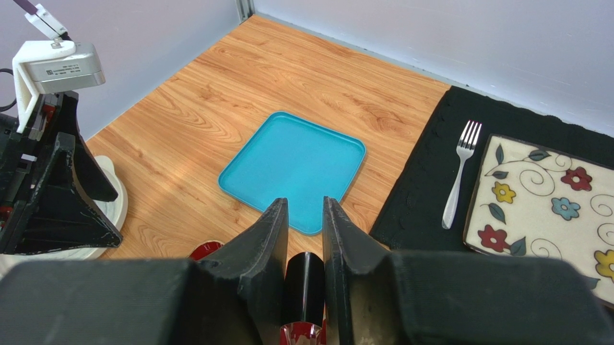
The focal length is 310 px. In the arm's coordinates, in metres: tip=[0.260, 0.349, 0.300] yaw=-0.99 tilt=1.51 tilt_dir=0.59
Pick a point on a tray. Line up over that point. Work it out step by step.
Tray: at (297, 162)
Where the gripper would land: (317, 319)
Offset right in the image ≈ -0.027 m
Offset up in the image ≈ 0.236 m
Image right, in the arm's axes = (cos(yaw), sin(yaw)) = (cos(-0.99), sin(-0.99)) = (0.549, -0.836)
Image up, in the arm's axes = (-sin(yaw), cos(yaw)) = (0.836, 0.549)
Move = offset right · image right + offset up · image up = -0.027 · (0.549, -0.836) + 0.236 · (0.836, 0.549) = (0.182, 0.152) m
New position = tip + move = (0.260, 0.349) + (0.182, 0.152) = (0.442, 0.501) m
Distance to move = √(0.182² + 0.152²) = 0.237 m
Lined up to begin with (within 0.02 m)? 0.237 ≥ 0.02, so no
